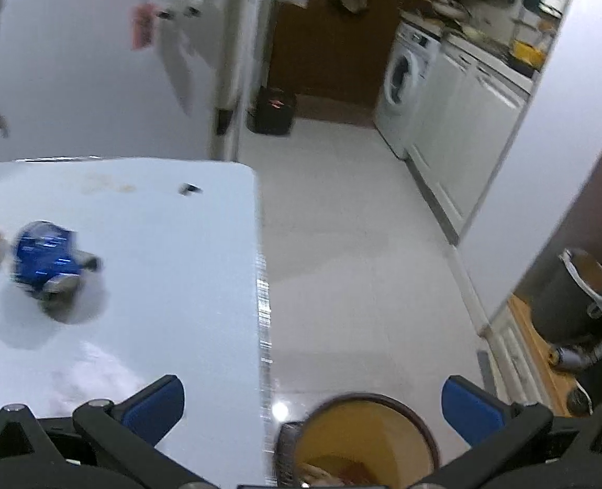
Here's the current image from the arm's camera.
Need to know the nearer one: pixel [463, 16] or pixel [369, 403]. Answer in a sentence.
I'd say pixel [369, 403].
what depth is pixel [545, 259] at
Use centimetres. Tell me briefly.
116.8 centimeters from the camera.
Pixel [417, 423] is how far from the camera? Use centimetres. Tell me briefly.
Around 59.0 centimeters.
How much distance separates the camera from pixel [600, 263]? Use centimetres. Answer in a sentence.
I'd say 115.0 centimeters.
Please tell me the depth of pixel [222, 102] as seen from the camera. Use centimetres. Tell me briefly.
Looks like 87.3 centimeters.
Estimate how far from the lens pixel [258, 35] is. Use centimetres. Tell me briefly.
Somewhere near 231.8 centimeters.
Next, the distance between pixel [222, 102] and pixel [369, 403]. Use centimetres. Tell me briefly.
Somewhere around 72.7 centimeters.
